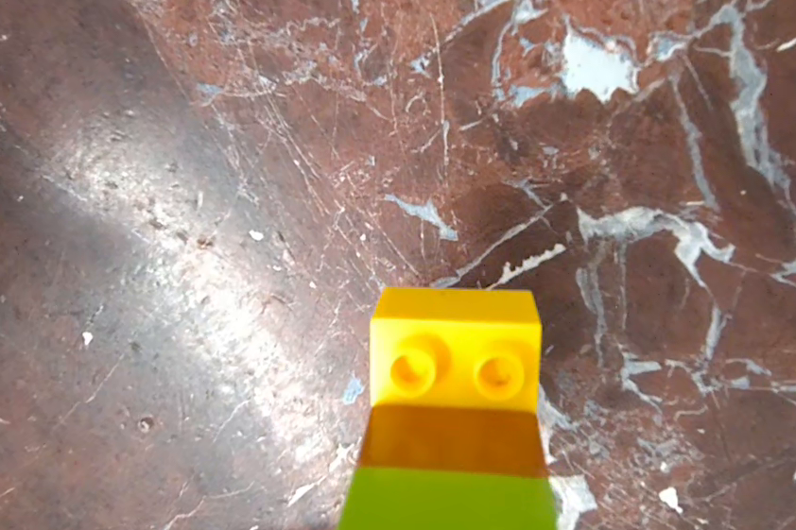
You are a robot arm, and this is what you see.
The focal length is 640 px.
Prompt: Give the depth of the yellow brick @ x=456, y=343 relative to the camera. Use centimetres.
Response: around 12.1 centimetres

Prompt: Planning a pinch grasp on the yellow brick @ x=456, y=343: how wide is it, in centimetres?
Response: around 2.1 centimetres

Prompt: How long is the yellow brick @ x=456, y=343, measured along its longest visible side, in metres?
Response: around 0.032 metres

